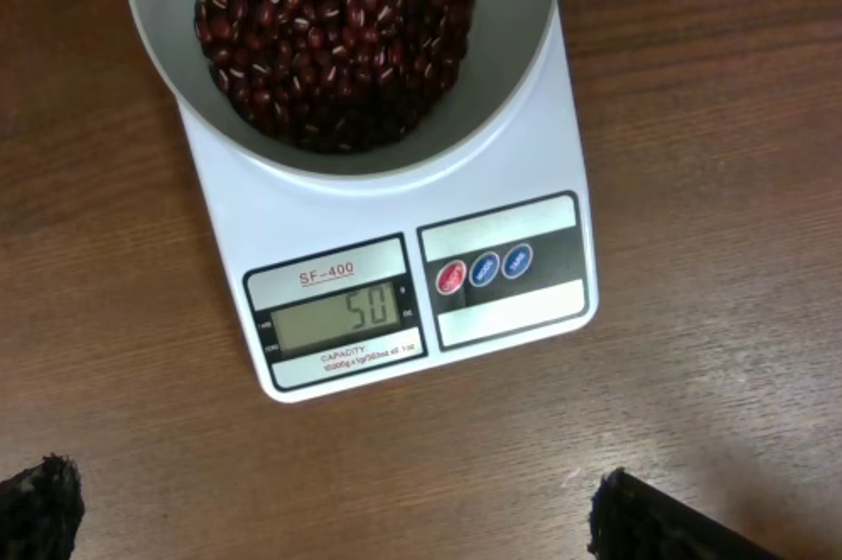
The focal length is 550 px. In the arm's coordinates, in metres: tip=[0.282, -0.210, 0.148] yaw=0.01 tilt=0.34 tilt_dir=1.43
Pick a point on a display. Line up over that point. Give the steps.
Display: at (358, 311)
Spot straight below the gripper: (326, 344)
Offset right in the image ≈ 0.013 m
Offset up in the image ≈ 0.015 m
Image right, in the arm's axes = (cos(yaw), sin(yaw)) = (cos(0.01), sin(0.01)) = (1.000, 0.010)
Image up, in the arm's axes = (-sin(yaw), cos(yaw)) = (-0.010, 1.000)
Move = offset right × image right + offset up × image up = 0.013 × (1.000, 0.010) + 0.015 × (-0.010, 1.000) = (0.013, 0.015) m
Target = tip + move = (0.282, -0.210) + (0.013, 0.015) = (0.295, -0.195) m
Length of the move = √(0.013² + 0.015²) = 0.01985 m
Lined up before the move (within 0.02 m)? 0.01985 < 0.02, so yes
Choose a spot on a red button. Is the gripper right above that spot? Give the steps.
Red button: at (453, 275)
Spot straight below the gripper: (326, 344)
Offset right in the image ≈ 0.052 m
Offset up in the image ≈ 0.029 m
Image right, in the arm's axes = (cos(yaw), sin(yaw)) = (cos(0.01), sin(0.01)) = (1.000, 0.010)
Image up, in the arm's axes = (-sin(yaw), cos(yaw)) = (-0.010, 1.000)
Move = offset right × image right + offset up × image up = 0.052 × (1.000, 0.010) + 0.029 × (-0.010, 1.000) = (0.052, 0.030) m
Target = tip + move = (0.282, -0.210) + (0.052, 0.030) = (0.334, -0.180) m
Length of the move = √(0.052² + 0.030²) = 0.060 m
Lined up (within 0.02 m)? 0.060 ≥ 0.02, so no
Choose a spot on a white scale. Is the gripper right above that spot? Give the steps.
White scale: at (404, 275)
Spot straight below the gripper: (326, 344)
Offset right in the image ≈ 0.032 m
Offset up in the image ≈ 0.030 m
Image right, in the arm's axes = (cos(yaw), sin(yaw)) = (cos(0.01), sin(0.01)) = (1.000, 0.010)
Image up, in the arm's axes = (-sin(yaw), cos(yaw)) = (-0.010, 1.000)
Move = offset right × image right + offset up × image up = 0.032 × (1.000, 0.010) + 0.030 × (-0.010, 1.000) = (0.032, 0.030) m
Target = tip + move = (0.282, -0.210) + (0.032, 0.030) = (0.314, -0.180) m
Length of the move = √(0.032² + 0.030²) = 0.044 m
Lined up (within 0.02 m)? 0.044 ≥ 0.02, so no
